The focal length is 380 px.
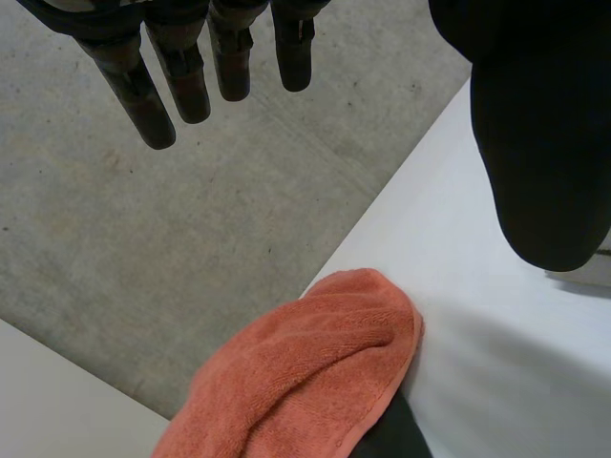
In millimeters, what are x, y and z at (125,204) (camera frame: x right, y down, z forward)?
(-310, -47, 640)

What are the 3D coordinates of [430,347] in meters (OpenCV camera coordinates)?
(0.105, 0.099, 0.319)

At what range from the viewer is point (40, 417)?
53.9 cm

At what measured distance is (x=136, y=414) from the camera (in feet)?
2.117

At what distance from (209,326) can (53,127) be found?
0.426 metres

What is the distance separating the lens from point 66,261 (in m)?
0.630

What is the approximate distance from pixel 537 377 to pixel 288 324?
0.741 ft

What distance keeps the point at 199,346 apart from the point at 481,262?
0.533 meters

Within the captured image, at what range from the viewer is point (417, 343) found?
1.090 ft

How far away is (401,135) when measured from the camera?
2.389ft

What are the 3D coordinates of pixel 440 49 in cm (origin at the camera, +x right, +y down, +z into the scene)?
(26.2, -35.9, 72.8)

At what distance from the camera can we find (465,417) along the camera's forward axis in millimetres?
249

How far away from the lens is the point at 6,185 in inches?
23.67

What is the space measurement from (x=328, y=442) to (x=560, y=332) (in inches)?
6.73

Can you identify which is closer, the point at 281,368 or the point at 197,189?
the point at 281,368

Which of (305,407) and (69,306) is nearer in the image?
(305,407)

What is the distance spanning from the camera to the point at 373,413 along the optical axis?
0.275 meters

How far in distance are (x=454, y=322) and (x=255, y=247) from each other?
439 millimetres

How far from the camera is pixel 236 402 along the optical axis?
303mm

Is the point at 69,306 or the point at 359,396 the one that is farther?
the point at 69,306

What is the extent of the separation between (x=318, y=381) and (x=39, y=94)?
62.9cm
